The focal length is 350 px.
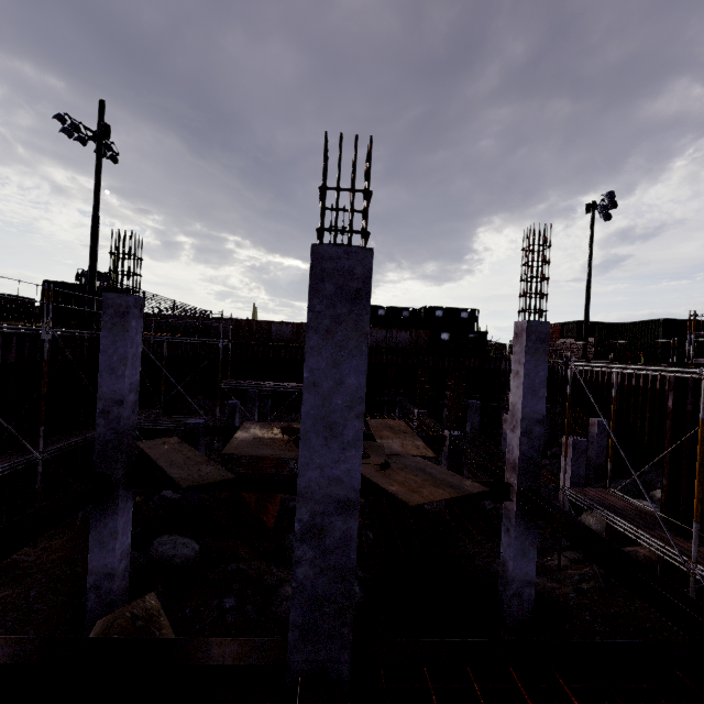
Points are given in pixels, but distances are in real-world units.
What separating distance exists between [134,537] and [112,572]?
428 centimetres

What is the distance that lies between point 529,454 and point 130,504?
9849 millimetres

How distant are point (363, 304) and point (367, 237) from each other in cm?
70

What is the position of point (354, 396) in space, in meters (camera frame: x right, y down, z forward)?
(0.03, 0.43, 3.38)

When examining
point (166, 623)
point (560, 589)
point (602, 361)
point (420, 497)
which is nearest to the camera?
point (166, 623)

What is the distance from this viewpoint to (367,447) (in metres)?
11.3

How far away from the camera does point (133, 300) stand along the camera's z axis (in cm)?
822

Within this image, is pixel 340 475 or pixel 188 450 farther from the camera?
pixel 188 450

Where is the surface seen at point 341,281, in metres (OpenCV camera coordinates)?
(-0.10, -0.68, 3.37)

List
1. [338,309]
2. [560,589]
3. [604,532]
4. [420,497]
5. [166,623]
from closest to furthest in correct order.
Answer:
[338,309]
[166,623]
[420,497]
[560,589]
[604,532]

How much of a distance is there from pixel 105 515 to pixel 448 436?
11.0m

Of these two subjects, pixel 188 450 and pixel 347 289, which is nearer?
pixel 347 289

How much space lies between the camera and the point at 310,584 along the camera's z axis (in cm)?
337

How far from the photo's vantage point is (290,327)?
3519 cm

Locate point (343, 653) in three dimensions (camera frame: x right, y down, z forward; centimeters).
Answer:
(-8, 291, 340)

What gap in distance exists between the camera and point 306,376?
336 cm

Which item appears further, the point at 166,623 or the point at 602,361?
the point at 602,361

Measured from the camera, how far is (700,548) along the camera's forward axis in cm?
779

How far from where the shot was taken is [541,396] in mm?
8680

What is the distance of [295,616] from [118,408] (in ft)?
22.5

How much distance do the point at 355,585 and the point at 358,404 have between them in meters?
9.88

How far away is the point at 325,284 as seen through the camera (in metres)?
3.36

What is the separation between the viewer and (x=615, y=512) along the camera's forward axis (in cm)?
951
